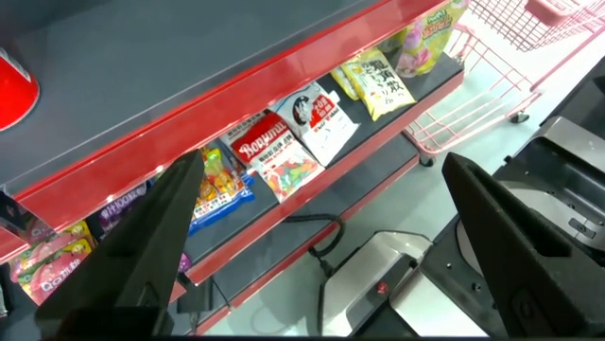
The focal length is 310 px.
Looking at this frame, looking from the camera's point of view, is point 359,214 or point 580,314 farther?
point 359,214

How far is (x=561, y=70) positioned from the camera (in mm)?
999

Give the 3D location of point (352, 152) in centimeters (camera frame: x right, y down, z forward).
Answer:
(11.7, -5.3, 72.3)

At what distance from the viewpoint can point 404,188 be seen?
127.3cm

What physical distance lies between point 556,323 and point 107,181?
0.876 ft

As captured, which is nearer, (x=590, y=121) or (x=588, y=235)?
(x=588, y=235)

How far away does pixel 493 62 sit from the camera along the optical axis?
1.402 meters

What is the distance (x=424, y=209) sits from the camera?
125.2 centimetres

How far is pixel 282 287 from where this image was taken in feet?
3.499

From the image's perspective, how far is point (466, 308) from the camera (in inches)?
12.76

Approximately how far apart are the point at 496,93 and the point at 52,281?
1706 mm

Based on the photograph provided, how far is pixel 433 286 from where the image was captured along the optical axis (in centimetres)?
31.7

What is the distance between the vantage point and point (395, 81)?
2.577 ft

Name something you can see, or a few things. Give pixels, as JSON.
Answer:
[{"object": "pink cart", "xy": [492, 85]}]

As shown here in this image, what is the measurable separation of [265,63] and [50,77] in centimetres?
17.3

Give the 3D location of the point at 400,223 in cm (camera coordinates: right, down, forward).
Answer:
(38.7, 18.5, 122.0)

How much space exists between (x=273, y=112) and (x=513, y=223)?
631 millimetres

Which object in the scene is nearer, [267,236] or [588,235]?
[588,235]
